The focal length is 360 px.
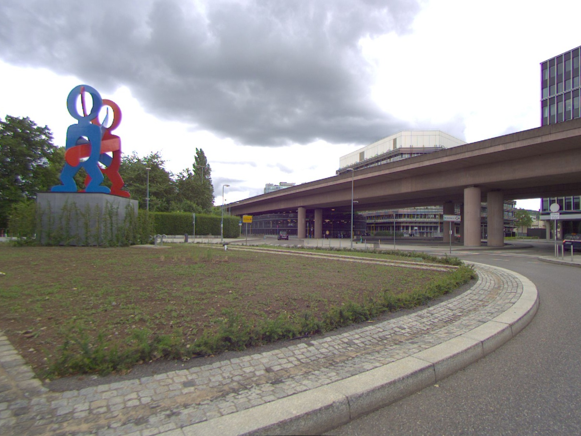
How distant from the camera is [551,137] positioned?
3424 cm

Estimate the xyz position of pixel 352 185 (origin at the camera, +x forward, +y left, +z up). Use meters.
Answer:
(69.06, -11.99, 5.96)

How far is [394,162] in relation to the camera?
52599mm

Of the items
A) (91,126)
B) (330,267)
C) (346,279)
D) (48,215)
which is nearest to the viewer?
(346,279)

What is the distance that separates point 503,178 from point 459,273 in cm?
4118

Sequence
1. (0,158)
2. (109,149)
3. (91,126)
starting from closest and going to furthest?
(91,126), (109,149), (0,158)

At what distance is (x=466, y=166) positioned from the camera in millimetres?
46405

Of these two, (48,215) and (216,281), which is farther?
(48,215)

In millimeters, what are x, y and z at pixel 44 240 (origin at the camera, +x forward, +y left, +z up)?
(15747, 10631, -937)

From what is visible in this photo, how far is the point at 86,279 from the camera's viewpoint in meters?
7.50

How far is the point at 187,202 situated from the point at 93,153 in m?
46.6

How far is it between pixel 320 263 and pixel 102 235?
9.97 metres

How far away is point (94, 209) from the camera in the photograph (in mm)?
15718

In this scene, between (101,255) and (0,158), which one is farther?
(0,158)

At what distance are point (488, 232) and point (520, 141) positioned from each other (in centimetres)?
1579

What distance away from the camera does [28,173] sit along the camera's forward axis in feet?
145

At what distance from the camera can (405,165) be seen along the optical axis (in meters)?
50.6

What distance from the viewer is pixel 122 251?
13216mm

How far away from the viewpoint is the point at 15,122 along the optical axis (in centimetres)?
4269

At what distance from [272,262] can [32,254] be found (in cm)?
769

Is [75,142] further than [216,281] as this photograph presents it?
Yes

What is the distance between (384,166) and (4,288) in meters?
52.6

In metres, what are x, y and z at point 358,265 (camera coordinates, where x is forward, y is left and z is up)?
(11.33, -2.17, -1.46)
